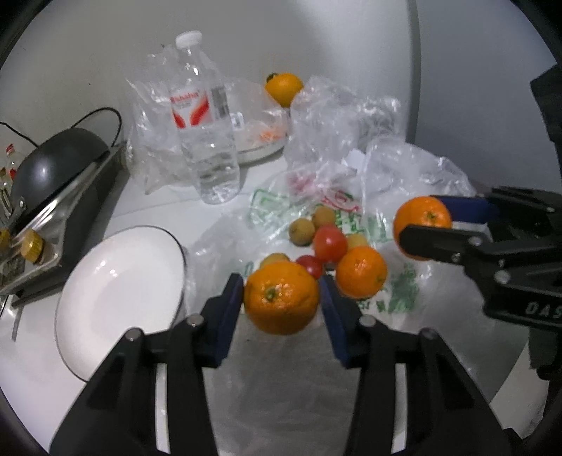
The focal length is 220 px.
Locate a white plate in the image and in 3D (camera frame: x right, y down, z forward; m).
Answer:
(119, 291), at (-0.165, 0.067, 0.169)

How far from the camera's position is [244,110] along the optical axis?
0.319 metres

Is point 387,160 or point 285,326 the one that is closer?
point 285,326

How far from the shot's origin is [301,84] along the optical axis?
1.403ft

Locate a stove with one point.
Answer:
(87, 201)

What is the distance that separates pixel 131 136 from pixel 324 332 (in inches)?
14.96

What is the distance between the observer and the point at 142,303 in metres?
0.160

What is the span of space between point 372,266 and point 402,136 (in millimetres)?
184

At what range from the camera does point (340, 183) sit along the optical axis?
0.215 metres

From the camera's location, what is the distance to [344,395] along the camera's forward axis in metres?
0.102

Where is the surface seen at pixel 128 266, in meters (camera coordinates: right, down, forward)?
(-0.167, 0.044, 0.193)

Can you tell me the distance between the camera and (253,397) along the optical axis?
10.6 centimetres

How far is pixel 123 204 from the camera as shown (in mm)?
318

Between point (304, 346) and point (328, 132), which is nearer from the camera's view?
point (304, 346)

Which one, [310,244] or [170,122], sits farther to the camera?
[170,122]

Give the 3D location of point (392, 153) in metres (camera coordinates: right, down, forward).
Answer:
(0.128, -0.084, 0.210)

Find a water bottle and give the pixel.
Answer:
(206, 133)

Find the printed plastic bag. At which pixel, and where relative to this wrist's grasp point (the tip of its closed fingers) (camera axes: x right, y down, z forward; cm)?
(404,291), offset (10.6, 2.0, 2.4)

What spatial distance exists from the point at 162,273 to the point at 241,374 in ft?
0.399

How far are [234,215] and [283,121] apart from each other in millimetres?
213

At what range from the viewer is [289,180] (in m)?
0.234
